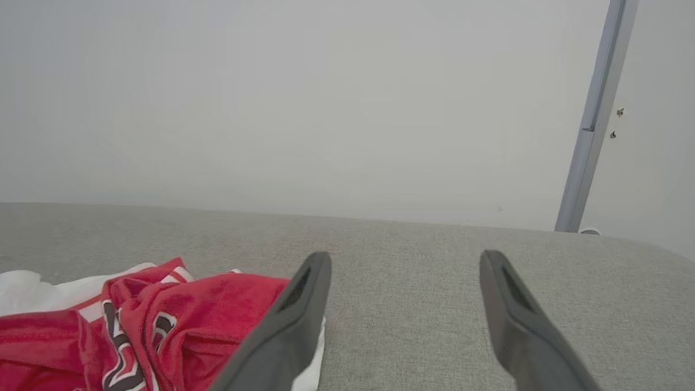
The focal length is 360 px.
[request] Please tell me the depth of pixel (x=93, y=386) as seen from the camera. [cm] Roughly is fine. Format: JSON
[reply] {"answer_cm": 19}
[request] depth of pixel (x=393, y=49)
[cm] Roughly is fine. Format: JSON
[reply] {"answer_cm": 55}
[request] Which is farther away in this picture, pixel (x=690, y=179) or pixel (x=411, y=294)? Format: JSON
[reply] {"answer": "pixel (x=690, y=179)"}
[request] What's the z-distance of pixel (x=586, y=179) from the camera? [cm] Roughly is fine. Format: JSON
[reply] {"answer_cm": 61}
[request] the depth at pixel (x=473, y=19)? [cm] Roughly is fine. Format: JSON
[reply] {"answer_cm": 51}
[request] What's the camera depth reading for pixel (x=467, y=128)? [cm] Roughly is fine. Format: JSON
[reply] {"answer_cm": 58}
